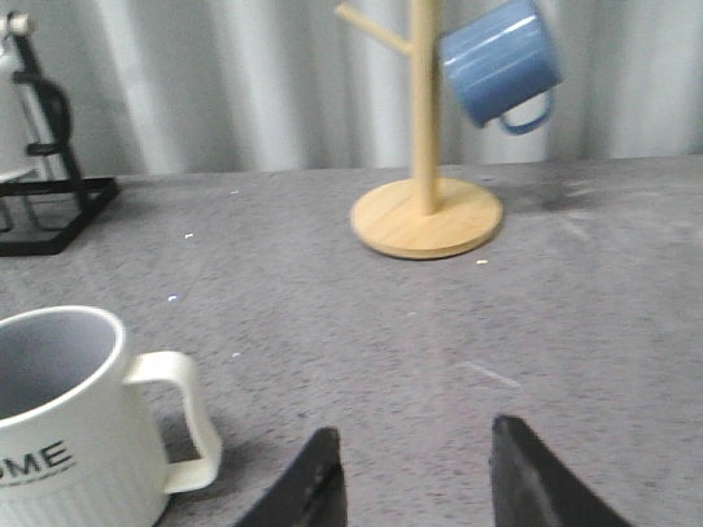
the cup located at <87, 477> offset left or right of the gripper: Left by 133 millimeters
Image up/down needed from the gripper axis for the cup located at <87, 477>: Down
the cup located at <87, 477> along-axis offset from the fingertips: 119 millimeters
